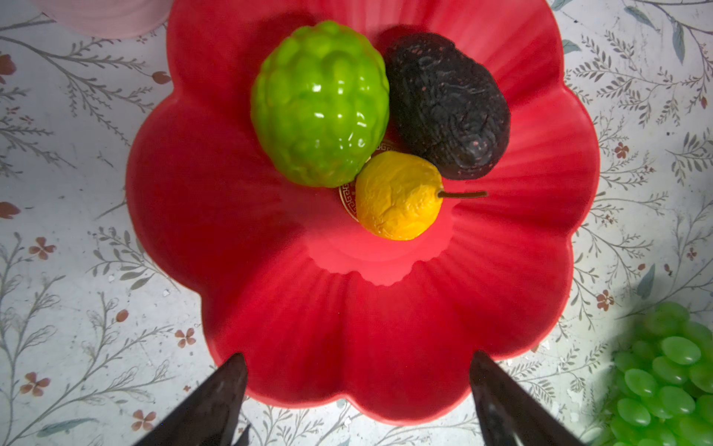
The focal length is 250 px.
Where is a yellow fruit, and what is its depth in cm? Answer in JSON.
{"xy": [399, 183], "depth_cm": 13.1}
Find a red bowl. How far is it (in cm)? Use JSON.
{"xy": [355, 316], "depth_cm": 16.7}
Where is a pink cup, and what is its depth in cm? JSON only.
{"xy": [110, 19], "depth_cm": 13.7}
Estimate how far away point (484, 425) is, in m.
0.084
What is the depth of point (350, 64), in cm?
10.4
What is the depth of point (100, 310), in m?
0.153
